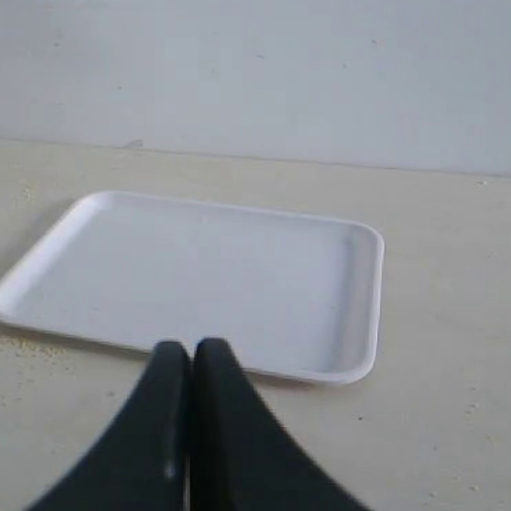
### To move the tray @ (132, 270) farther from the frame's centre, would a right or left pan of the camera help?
right

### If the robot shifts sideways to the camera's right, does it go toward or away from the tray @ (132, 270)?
away from

